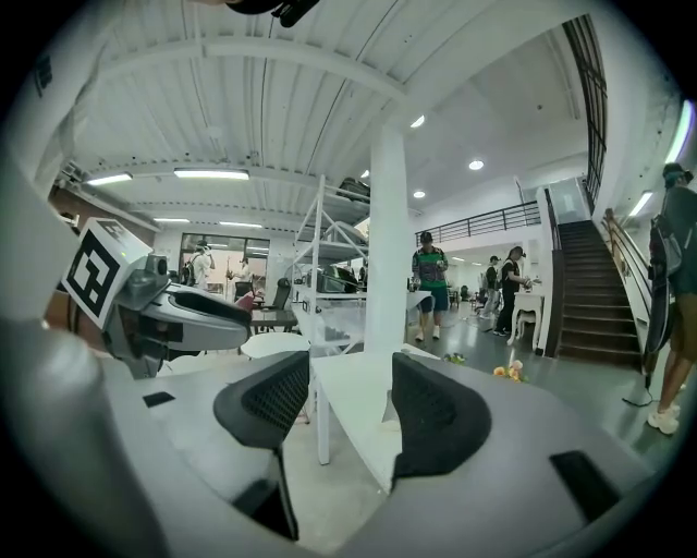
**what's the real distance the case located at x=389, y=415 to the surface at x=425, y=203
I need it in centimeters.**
Approximately 850cm

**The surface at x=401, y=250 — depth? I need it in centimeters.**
Approximately 127cm

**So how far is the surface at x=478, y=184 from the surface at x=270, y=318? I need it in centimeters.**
Approximately 775cm

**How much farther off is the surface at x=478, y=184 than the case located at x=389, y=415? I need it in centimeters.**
Approximately 454cm

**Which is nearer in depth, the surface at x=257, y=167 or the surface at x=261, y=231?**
The surface at x=257, y=167

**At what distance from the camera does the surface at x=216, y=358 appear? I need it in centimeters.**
Approximately 175cm

